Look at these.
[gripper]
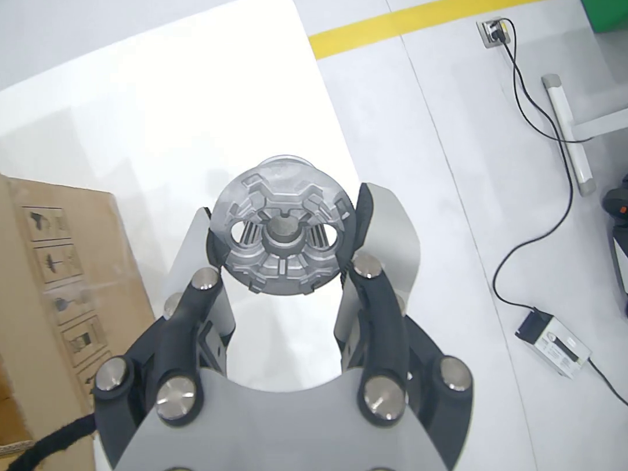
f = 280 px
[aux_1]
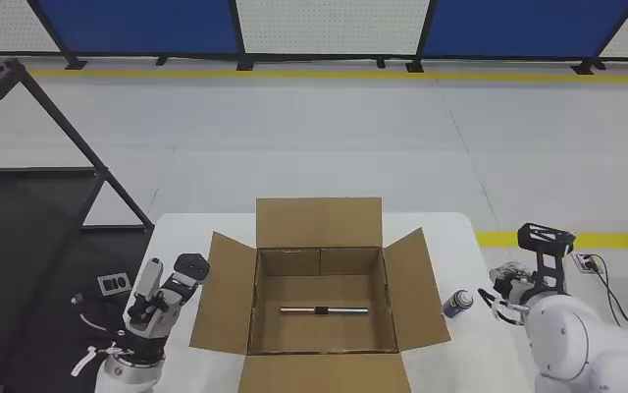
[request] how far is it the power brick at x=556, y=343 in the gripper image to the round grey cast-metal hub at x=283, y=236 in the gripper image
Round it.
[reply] 50 in
